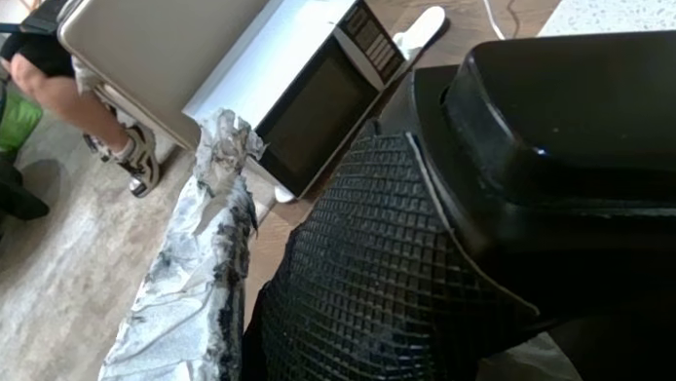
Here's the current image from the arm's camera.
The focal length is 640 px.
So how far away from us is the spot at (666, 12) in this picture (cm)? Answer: about 37.3 cm
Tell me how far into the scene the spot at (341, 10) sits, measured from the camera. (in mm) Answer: about 1627 mm
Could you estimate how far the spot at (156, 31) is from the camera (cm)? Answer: about 171.4 cm
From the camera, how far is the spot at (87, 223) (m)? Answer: about 2.444 m
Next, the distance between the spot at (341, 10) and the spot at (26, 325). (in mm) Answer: about 1698 mm
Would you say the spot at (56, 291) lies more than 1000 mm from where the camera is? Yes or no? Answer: yes
